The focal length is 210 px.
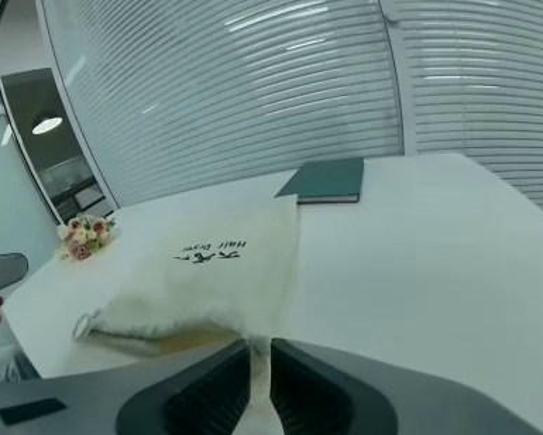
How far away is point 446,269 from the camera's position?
0.175 metres

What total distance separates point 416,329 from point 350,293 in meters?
0.066

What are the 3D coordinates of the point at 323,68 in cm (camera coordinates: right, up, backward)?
(12.3, 34.6, -44.0)

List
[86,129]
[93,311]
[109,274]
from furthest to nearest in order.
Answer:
1. [86,129]
2. [109,274]
3. [93,311]

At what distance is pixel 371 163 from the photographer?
47.1cm

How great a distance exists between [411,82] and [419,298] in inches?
18.80

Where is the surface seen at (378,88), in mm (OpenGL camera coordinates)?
(248, 299, -430)

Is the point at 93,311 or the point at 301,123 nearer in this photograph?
the point at 93,311

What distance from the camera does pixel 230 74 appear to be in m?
0.491

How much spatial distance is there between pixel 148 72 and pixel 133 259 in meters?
0.559

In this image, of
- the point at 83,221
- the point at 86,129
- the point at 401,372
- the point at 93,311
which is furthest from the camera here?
the point at 86,129

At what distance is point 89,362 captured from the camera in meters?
0.153

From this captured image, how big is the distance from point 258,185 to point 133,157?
1.712ft

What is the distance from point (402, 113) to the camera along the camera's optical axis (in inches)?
16.93

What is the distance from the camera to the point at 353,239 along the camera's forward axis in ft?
0.828

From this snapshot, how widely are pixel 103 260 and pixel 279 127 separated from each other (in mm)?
525

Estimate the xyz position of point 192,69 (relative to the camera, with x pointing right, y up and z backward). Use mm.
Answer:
(-208, 407, -500)

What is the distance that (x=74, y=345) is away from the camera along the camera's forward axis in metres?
0.175

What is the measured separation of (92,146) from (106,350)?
0.895 m

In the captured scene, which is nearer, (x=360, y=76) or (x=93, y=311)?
(x=93, y=311)

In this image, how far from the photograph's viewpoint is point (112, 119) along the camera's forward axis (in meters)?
0.622

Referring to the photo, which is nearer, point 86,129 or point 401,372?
point 401,372

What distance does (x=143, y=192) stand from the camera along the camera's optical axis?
75.2 centimetres
